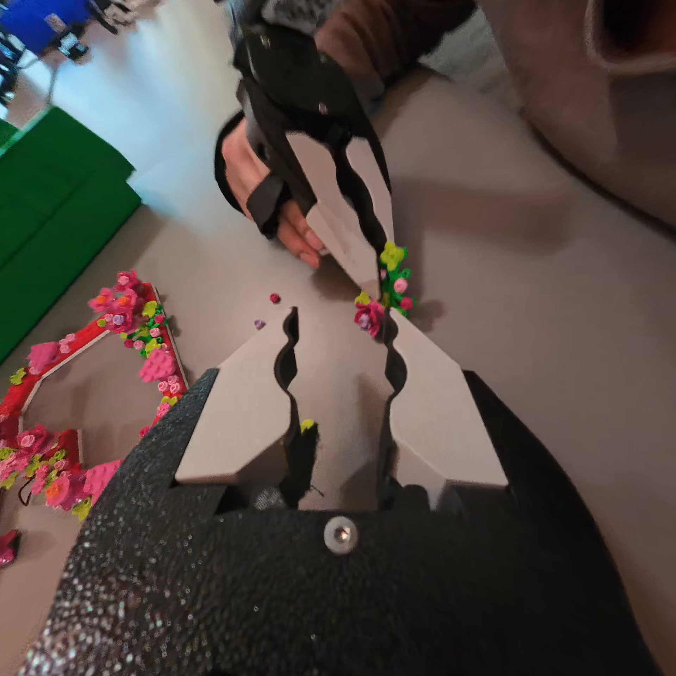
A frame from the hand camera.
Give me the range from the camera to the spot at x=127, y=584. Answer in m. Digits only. 0.046
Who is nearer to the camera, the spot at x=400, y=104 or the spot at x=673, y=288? spot at x=673, y=288
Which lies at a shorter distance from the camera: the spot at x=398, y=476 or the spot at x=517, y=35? spot at x=398, y=476
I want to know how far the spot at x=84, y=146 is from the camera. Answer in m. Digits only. 0.278
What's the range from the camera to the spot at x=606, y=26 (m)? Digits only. 0.148
